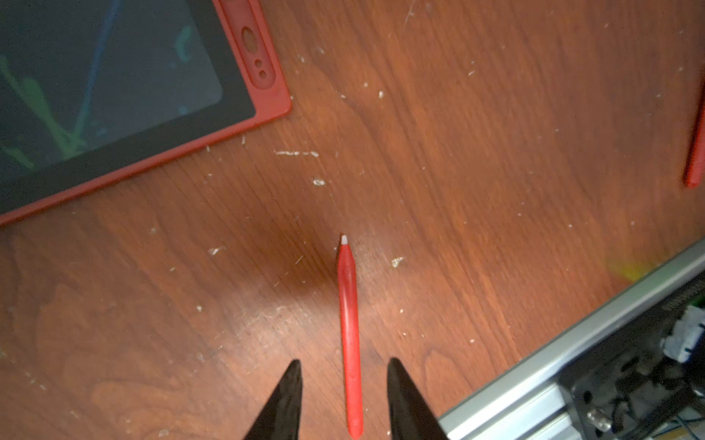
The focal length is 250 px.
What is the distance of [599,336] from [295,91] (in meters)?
0.24

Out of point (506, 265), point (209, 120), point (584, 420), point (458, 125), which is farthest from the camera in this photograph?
point (584, 420)

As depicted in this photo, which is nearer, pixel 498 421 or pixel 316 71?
pixel 316 71

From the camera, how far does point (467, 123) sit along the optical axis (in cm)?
12.4

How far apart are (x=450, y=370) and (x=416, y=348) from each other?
0.03 metres

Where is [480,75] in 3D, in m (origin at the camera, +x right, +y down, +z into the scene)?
(0.065, -0.069, 0.120)

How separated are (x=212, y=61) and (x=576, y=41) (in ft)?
0.57

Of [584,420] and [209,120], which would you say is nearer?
[209,120]

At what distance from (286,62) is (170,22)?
0.04 metres

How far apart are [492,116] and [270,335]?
0.513 feet

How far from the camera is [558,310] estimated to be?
0.525ft

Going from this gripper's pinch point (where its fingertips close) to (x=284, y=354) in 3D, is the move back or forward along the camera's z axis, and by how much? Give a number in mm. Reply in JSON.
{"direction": "forward", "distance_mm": 38}

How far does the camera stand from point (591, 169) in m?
0.14

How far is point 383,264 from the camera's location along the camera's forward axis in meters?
0.13

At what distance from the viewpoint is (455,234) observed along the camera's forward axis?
5.37 inches

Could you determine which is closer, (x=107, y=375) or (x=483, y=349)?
(x=107, y=375)

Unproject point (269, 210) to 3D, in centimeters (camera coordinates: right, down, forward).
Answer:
(-3.7, -0.7, 11.7)

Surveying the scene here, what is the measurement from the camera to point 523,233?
14.4cm

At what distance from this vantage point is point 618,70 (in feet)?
0.43

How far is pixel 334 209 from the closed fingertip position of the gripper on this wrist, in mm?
64

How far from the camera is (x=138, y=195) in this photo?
0.11m

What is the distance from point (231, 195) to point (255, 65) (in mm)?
53

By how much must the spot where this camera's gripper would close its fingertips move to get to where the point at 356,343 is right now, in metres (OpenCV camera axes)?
(0.004, 0.009, 0.038)

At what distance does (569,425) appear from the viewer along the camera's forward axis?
17.9 cm

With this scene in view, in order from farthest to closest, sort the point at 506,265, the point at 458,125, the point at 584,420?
the point at 584,420 > the point at 506,265 > the point at 458,125

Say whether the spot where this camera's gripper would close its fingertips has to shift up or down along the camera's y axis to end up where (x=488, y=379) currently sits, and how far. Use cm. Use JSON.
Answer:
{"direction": "down", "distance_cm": 4.4}

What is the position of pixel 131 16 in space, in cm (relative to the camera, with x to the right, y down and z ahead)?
(-8.1, -7.4, 9.2)
